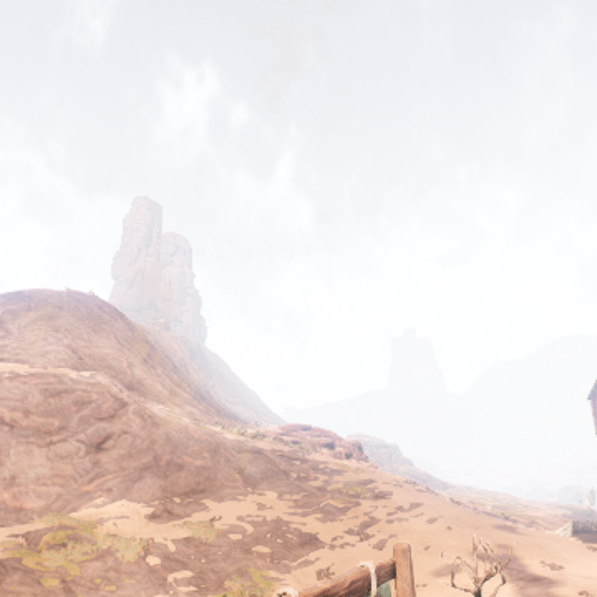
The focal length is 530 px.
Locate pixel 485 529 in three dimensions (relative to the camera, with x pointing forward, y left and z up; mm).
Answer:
(19675, -7310, -9145)

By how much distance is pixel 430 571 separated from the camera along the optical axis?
1586 centimetres

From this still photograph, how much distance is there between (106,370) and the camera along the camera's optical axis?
38.9m

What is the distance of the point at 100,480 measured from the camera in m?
23.1

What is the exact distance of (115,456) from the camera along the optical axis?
2457cm

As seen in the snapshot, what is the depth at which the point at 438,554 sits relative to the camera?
1717cm

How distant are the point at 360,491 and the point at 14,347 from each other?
1060 inches

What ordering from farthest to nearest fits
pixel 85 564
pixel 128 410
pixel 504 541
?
pixel 128 410, pixel 504 541, pixel 85 564

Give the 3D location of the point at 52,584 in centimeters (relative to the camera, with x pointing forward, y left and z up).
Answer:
(1448, 691, -812)

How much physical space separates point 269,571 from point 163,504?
645 cm

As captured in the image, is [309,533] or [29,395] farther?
[29,395]

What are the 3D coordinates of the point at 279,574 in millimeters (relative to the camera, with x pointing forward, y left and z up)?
(16376, 610, -9004)

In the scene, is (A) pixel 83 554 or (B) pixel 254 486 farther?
(B) pixel 254 486

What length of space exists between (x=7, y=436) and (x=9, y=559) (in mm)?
9472

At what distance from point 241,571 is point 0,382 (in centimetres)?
1649

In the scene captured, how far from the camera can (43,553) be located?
1577 cm

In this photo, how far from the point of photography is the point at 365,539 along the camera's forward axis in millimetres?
19041

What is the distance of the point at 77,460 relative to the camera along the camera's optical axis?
23996 millimetres

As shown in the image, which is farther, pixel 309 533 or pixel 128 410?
pixel 128 410

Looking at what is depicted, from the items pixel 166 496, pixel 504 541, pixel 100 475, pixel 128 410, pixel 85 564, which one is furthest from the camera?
pixel 128 410

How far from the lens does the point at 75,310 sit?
45535 millimetres

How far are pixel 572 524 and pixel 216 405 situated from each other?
39.9 m

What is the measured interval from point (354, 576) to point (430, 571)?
14.9 meters
